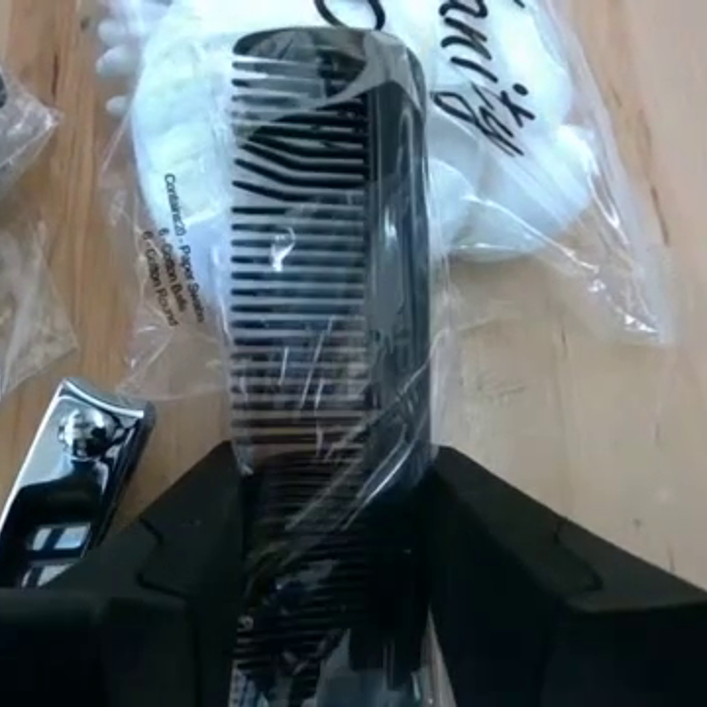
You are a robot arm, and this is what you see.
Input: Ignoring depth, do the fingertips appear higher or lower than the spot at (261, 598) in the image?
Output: Higher.
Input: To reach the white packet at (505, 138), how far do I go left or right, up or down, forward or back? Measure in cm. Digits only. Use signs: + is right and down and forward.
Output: 2.7, -5.3, 1.1
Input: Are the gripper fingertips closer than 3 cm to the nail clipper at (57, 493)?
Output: No.
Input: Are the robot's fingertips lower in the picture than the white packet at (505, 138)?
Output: Yes.
